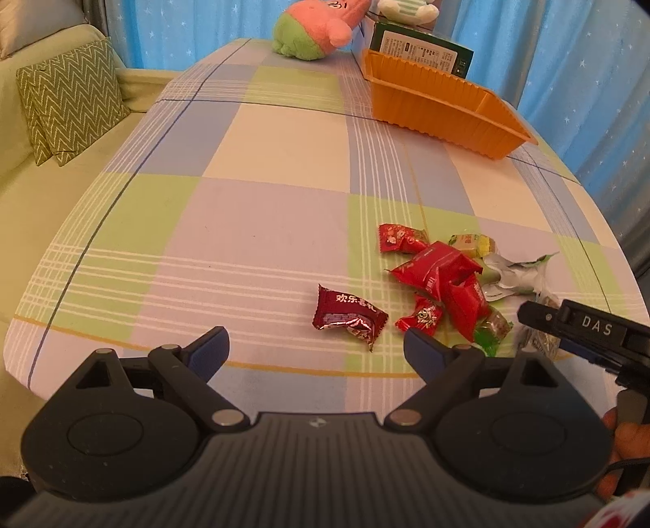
farthest of the spot at <401, 61> and the spot at <410, 230>: the spot at <401, 61>
farthest of the spot at <532, 84> and the spot at <178, 185>: the spot at <532, 84>
farthest of the spot at <506, 291> and the spot at <167, 52>: the spot at <167, 52>
distance from the spot at <167, 52> to the spot at <178, 185>: 110 centimetres
lens-to-spot at <353, 235> distance: 25 centimetres
the spot at <410, 230>–the spot at <353, 235> distance: 5 centimetres
dist the spot at <532, 84> to the spot at <401, 61>: 57 centimetres
